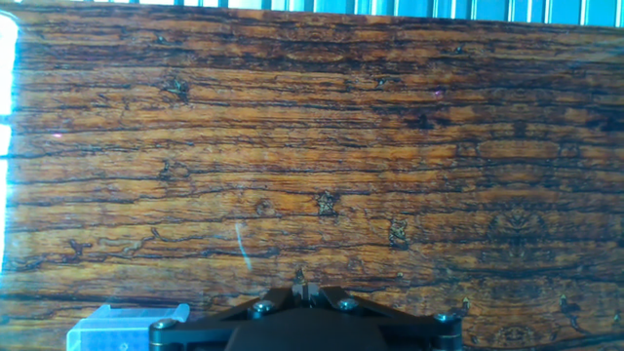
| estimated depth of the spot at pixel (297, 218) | 16.8 inches |
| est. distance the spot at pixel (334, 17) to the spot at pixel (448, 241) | 9.7 inches |
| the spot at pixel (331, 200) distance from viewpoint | 16.9 inches |
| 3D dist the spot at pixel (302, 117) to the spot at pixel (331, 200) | 3.3 inches |
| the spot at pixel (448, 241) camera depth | 17.5 inches |
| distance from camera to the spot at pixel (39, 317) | 15.9 inches |
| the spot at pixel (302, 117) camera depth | 16.7 inches |
